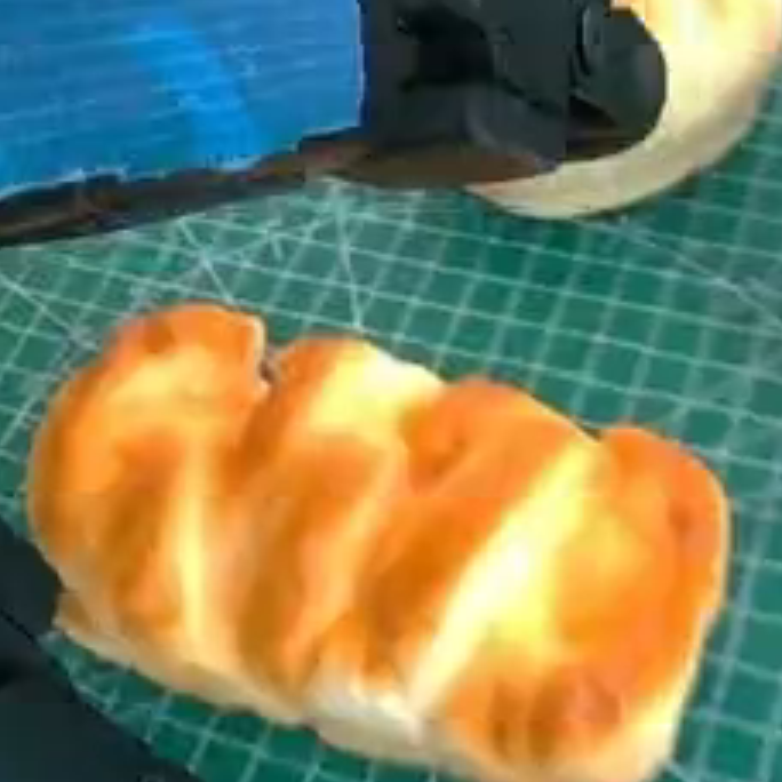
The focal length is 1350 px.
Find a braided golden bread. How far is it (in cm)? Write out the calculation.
Position in the image: (344, 543)
Edge pixels: (36, 440), (698, 655)
Apparent size = √((698 − 36)² + (655 − 440)²) = 696 px
Actual size ≈ 10.7 cm
Depth = focal length × actual size ÷ apparent size = 1350 × 10.7 ÷ 696 = 20.8 cm
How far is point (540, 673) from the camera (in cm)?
18.4
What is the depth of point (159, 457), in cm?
20.9
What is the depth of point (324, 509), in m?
0.198
